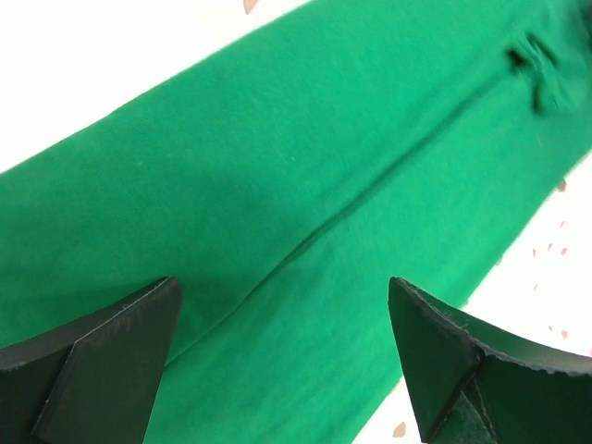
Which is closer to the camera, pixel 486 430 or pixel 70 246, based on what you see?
pixel 486 430

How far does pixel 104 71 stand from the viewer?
0.124m

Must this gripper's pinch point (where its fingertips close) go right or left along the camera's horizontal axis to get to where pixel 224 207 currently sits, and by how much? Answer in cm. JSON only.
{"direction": "left", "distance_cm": 2.3}

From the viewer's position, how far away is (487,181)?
24.7cm

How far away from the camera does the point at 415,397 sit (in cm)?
11.4

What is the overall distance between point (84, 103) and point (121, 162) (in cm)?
2.3

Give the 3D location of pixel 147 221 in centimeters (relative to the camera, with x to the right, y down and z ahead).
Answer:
(-5.7, -0.1, 13.3)

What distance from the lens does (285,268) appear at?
164 millimetres

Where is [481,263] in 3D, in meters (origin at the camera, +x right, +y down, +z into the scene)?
(0.129, 0.027, 0.258)

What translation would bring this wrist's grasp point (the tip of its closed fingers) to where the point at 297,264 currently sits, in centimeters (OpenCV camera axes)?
(0.6, -0.6, 1.9)

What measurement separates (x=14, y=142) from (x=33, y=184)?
14mm

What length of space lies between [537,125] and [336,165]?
19.6cm

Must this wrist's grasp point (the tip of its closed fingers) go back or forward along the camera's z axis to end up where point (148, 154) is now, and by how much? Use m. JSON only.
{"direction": "back", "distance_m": 0.019}

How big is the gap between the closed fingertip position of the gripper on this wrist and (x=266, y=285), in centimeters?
1.4

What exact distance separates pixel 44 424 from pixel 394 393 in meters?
0.218

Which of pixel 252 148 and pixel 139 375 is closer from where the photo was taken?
pixel 139 375

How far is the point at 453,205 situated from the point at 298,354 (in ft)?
0.437

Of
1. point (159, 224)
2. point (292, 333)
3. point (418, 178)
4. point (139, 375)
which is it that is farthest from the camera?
point (418, 178)

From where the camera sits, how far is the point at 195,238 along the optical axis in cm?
14.1

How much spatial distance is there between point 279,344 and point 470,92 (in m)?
0.190

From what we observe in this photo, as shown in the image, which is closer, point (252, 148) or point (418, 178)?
point (252, 148)

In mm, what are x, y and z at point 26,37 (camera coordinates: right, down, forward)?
(-86, -59, 112)

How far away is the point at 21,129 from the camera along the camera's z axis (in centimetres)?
11.5

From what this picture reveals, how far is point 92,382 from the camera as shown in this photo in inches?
3.35

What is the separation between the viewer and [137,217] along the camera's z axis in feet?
0.432

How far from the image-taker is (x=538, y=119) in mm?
269

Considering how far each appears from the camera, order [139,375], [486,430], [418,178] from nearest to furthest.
[486,430] < [139,375] < [418,178]
